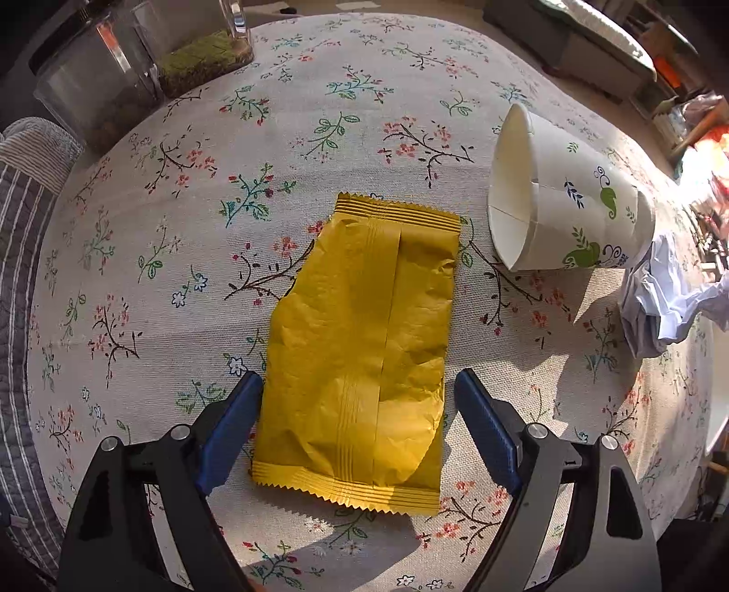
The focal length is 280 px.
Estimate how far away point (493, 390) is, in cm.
10.9
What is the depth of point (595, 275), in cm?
12.0
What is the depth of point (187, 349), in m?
0.113
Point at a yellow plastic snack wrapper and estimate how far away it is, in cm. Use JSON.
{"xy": [350, 426], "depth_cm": 9.4}
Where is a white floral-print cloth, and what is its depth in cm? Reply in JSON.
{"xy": [181, 239], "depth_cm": 12.6}
